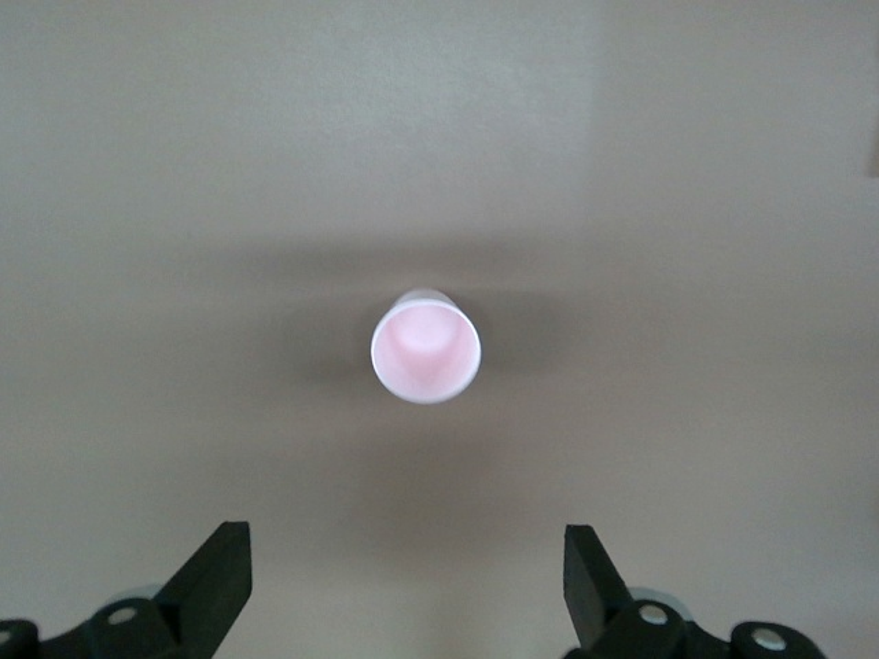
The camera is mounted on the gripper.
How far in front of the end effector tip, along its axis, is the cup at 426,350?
28.8 cm.
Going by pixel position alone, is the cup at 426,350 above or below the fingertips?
Above.
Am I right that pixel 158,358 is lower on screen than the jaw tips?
No.
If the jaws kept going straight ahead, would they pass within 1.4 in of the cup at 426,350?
Yes.
